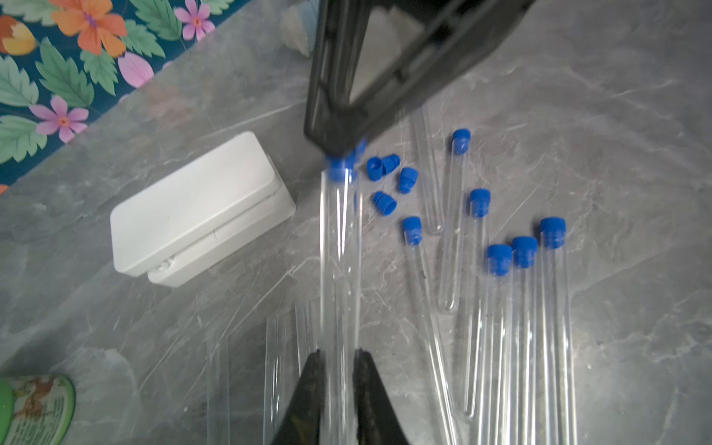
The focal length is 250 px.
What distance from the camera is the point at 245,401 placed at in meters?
0.19

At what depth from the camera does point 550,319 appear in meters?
0.17

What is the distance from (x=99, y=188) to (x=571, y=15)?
0.59 m

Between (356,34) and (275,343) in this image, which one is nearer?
(356,34)

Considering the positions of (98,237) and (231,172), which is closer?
(231,172)

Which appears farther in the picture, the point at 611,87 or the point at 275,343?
the point at 611,87

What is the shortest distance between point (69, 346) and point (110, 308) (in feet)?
0.14

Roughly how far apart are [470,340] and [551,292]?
6.8 centimetres

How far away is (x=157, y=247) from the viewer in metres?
0.19

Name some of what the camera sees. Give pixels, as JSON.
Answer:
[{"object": "clear test tube", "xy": [339, 250]}, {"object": "blue stopper", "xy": [339, 170]}]

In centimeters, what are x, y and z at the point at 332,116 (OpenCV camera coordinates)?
(-0.5, -3.4, 8.3)

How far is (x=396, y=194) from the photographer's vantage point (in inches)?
9.22

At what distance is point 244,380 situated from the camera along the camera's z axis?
0.632ft

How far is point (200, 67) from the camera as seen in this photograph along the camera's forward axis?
1.237 ft

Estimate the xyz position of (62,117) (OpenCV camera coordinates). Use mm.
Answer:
(-407, -144, 357)

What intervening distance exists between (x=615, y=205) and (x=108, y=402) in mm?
435

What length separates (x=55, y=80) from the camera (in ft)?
1.11

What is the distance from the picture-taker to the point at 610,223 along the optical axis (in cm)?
19.3
